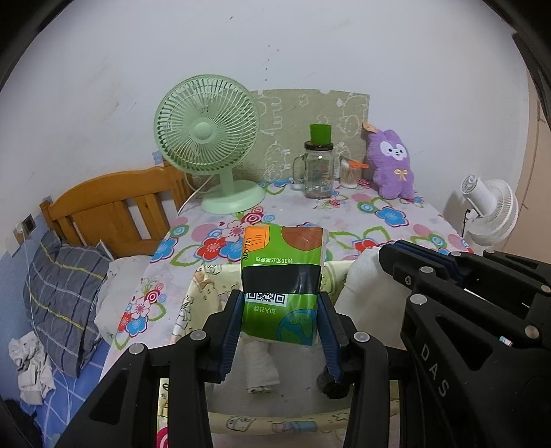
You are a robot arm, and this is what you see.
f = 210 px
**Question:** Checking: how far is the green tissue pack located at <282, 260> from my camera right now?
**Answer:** Around 12.3 centimeters

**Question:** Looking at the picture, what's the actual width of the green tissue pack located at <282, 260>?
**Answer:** Around 4.5 centimeters

